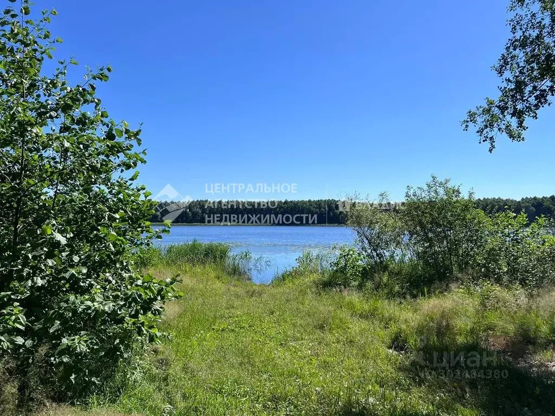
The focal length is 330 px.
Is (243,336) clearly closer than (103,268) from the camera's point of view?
No

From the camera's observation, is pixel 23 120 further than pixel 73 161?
No

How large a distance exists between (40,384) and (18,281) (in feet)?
3.77

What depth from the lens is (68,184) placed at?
2988 mm

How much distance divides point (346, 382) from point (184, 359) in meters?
2.12

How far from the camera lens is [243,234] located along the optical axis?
135 feet

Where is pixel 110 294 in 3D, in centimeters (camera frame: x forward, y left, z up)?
(279, 144, -74)

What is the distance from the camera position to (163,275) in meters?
10.3

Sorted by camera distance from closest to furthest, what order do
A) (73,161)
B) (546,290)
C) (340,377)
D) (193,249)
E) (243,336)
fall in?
(73,161), (340,377), (243,336), (546,290), (193,249)

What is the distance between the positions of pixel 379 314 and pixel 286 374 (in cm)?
316

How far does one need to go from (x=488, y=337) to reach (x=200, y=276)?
8908mm

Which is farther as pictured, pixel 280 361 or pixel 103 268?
pixel 280 361

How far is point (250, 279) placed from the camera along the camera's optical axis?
13172 millimetres

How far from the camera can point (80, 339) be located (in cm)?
256

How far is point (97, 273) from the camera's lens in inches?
117

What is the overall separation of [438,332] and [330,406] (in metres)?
2.98

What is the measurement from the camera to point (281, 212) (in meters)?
45.3

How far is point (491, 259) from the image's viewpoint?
8117mm

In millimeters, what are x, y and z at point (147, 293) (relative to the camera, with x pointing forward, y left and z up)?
(2660, 1062, -703)

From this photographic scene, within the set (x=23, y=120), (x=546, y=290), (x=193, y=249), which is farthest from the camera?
(x=193, y=249)

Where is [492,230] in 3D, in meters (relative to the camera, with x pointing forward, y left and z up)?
(8.26, -5.47, -0.57)

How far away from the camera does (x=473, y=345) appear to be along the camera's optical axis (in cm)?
478

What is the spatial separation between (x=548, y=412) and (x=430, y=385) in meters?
1.05
